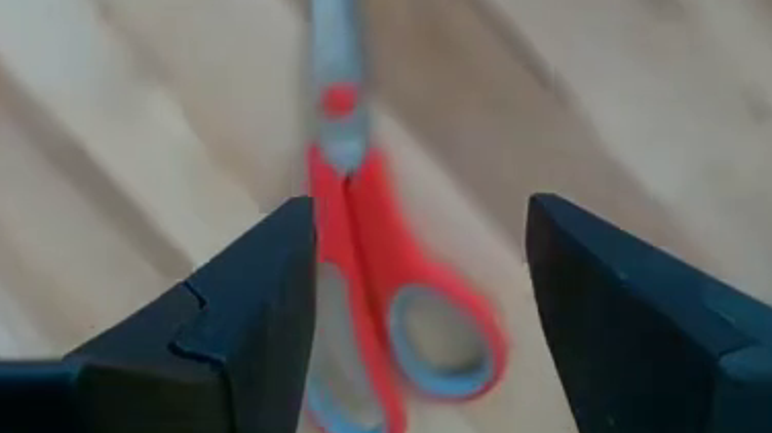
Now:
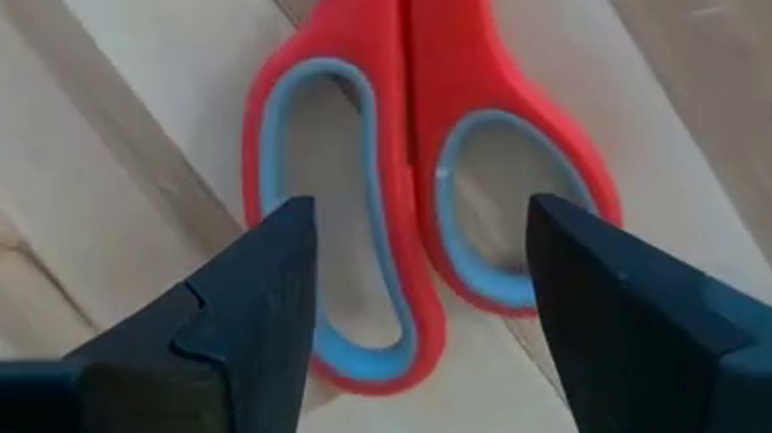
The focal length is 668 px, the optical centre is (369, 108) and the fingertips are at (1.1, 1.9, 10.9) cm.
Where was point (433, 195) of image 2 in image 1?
[388, 333]
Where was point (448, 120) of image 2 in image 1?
[392, 288]
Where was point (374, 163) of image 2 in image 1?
[350, 322]
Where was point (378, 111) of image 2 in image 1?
[346, 284]
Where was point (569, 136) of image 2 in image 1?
[470, 301]
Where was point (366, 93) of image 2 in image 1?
[338, 275]
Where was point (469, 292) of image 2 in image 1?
[422, 391]
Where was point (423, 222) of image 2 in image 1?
[385, 348]
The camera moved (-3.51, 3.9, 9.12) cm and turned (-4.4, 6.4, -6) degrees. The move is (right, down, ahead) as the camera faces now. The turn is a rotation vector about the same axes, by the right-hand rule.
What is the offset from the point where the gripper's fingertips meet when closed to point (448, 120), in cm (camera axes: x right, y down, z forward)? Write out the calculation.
Match in image 1: (392, 288)
Lens distortion: small
With the camera's turn undone = (392, 288) rotated by (4.4, -6.4, 6) degrees = (302, 232)
Disparity in x = 302 − 448 = -146 px
Pixels from centre = 302 − 369 = -67 px
Depth = (focal length × move right − pixels from centre × move ahead) ÷ disparity = (668 × (-3.51) − (-67) × 9.12) ÷ (-146) = (-2344.68 − (-611.04)) ÷ (-146) = -1733.64 ÷ (-146) = 11.9 cm
Right of the camera = (x − centre x) × depth ÷ focal length = (448 − 369) × 11.9 ÷ 668 = 1.4 cm
Down from the camera = (y − centre y) × depth ÷ focal length = (120 − 108) × 11.9 ÷ 668 = 0.2 cm
From the fingertips = (right, down, depth) − fingertips = (1.4, 0.2, 11.9) − (1.1, 1.9, 10.9) = (0.3, -1.7, 1.0) cm
Is that point where the fingertips would close? maybe
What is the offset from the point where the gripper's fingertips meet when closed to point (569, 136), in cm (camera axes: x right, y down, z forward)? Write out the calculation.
Match in image 1: (470, 301)
Lens distortion: small
With the camera's turn undone = (470, 301) rotated by (4.4, -6.4, 6) degrees = (376, 250)
Disparity in x = 376 − 569 = -193 px
Pixels from centre = 376 − 369 = 7 px
Depth = (focal length × move right − pixels from centre × move ahead) ÷ disparity = (668 × (-3.51) − 7 × 9.12) ÷ (-193) = (-2344.68 − 63.84) ÷ (-193) = -2408.52 ÷ (-193) = 12.5 cm
Right of the camera = (x − centre x) × depth ÷ focal length = (569 − 369) × 12.5 ÷ 668 = 3.7 cm
Down from the camera = (y − centre y) × depth ÷ focal length = (136 − 108) × 12.5 ÷ 668 = 0.5 cm
From the fingertips = (right, down, depth) − fingertips = (3.7, 0.5, 12.5) − (1.1, 1.9, 10.9) = (2.6, -1.4, 1.6) cm
Is that point where the fingertips would close? no
